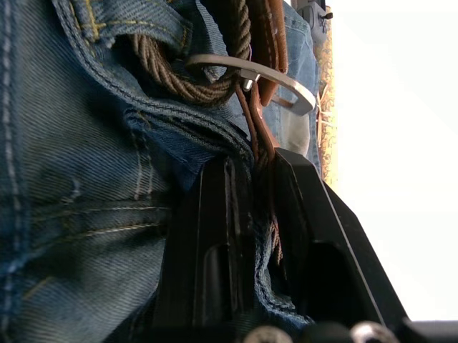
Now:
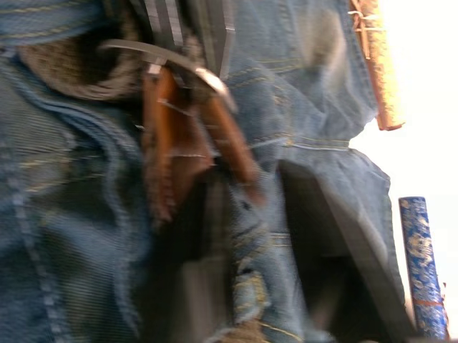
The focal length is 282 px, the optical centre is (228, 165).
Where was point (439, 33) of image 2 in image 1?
[375, 140]
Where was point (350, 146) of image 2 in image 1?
hidden
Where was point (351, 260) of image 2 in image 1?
on the gripper
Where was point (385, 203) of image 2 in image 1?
hidden
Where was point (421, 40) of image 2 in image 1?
[361, 142]
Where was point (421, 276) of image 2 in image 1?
out of view
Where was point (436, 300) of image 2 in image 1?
out of view
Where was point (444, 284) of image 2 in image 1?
out of view
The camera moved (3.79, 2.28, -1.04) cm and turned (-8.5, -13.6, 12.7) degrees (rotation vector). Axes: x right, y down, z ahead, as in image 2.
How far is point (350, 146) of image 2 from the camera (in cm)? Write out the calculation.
Same point in image 1: hidden, so can't triangulate
Depth ≈ 28.1 cm
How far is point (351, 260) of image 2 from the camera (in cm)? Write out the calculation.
Same point in image 1: it moves with the camera, so can't triangulate
Depth ≈ 6.0 cm
